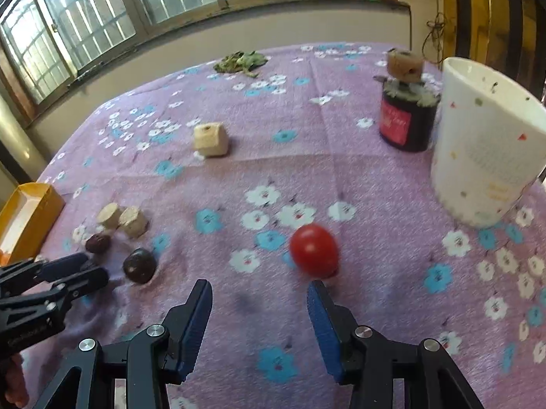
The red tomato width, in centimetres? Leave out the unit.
3.3
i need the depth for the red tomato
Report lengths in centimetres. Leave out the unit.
12.9
